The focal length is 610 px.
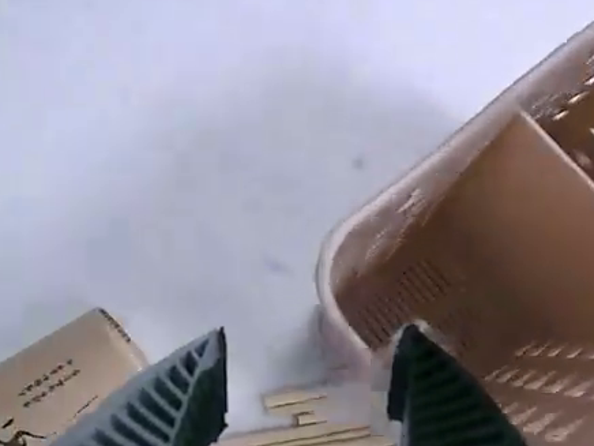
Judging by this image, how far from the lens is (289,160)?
305 millimetres

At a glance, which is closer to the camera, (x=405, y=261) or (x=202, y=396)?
(x=202, y=396)

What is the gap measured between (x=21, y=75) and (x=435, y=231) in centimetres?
22.3

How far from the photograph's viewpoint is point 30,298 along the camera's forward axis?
0.293 meters

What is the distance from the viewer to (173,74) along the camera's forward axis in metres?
0.314

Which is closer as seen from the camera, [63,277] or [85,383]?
[85,383]

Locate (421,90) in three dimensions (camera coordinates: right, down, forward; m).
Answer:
(0.061, -0.065, 0.311)

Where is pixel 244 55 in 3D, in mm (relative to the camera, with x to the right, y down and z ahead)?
(-27, -85, 315)

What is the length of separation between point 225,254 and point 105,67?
0.116m

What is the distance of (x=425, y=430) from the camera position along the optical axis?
0.325 feet

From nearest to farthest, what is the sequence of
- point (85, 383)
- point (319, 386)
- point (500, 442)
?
point (500, 442), point (85, 383), point (319, 386)

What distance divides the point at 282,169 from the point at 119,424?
215 mm

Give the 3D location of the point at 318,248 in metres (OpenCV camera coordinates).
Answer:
(0.010, 0.013, 0.297)

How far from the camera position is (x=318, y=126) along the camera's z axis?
1.011 ft

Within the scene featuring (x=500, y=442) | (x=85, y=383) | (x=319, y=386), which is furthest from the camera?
(x=319, y=386)

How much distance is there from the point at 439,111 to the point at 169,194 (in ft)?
0.456

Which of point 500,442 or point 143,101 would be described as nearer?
point 500,442

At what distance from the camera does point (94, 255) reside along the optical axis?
297 millimetres

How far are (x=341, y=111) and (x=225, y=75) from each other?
0.202 feet

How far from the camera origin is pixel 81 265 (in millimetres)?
296

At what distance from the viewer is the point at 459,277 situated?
0.948ft

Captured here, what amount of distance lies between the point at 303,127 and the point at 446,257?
0.306 ft

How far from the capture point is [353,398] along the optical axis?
28.2 cm
